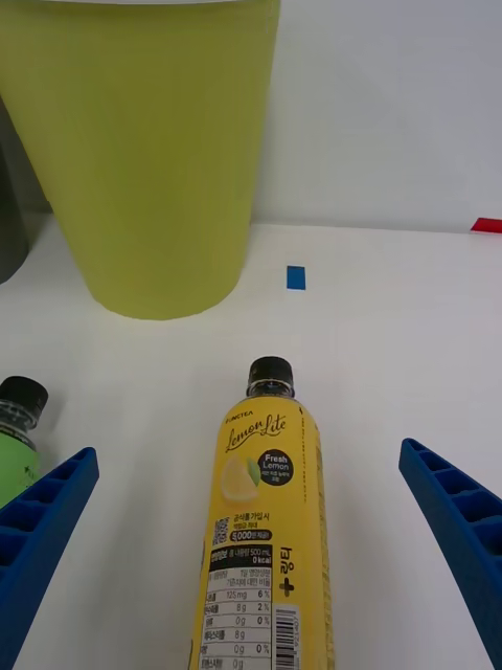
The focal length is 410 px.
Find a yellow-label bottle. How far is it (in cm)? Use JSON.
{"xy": [266, 523], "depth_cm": 18.9}
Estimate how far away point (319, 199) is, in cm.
46.8
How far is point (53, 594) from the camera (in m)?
0.220
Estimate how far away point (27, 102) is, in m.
0.232
